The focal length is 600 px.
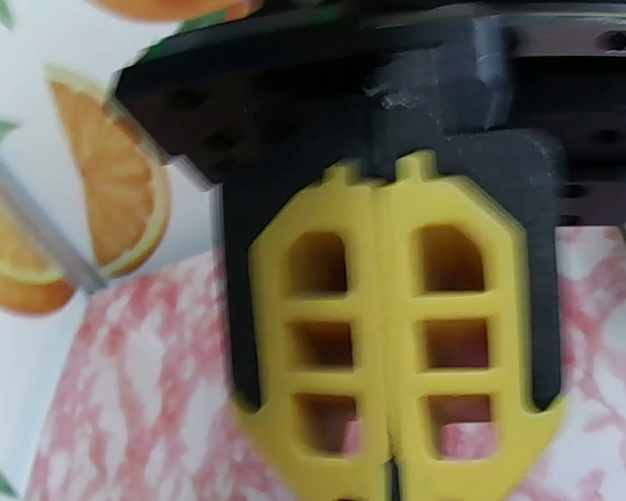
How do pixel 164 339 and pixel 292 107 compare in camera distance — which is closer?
pixel 292 107

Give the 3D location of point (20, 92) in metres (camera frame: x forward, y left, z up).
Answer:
(0.683, 0.381, 0.213)

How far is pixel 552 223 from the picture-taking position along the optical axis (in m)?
0.08

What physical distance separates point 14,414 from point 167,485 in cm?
29.6

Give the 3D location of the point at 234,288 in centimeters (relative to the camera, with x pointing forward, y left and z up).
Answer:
(9.3, 1.2, -0.6)

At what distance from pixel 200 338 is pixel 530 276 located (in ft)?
2.03

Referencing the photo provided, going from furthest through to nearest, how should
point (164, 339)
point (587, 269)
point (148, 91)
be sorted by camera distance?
point (164, 339) > point (587, 269) > point (148, 91)

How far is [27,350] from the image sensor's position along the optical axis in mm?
747

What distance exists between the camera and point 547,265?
3.06 inches

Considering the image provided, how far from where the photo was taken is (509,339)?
79 millimetres

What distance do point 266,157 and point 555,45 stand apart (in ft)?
0.17

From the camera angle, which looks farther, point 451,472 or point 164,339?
point 164,339

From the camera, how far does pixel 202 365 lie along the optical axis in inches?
24.97

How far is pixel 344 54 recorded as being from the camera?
3.54 inches

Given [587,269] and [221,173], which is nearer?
[221,173]

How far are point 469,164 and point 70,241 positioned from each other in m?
0.87

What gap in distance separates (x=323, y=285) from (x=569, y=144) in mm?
57

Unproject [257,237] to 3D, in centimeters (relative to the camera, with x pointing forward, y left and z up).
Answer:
(9.1, 0.8, 0.2)

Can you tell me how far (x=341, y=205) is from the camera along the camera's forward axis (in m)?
0.09

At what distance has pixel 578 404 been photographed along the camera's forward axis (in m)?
0.41

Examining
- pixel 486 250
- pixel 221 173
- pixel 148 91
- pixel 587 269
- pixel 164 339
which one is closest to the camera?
pixel 486 250

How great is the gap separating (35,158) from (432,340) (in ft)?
2.60

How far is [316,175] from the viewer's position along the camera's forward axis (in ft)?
0.29
